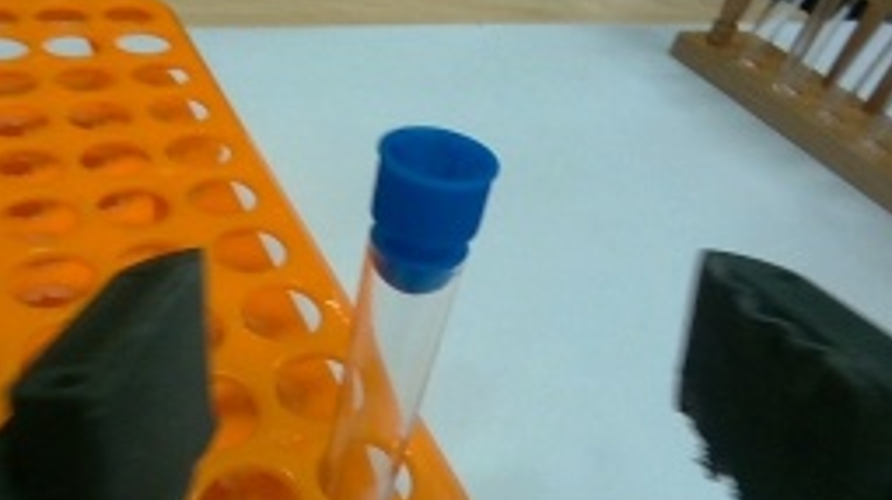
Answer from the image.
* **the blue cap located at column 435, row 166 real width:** 1.4 cm.
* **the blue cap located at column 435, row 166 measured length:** 2.3 cm.
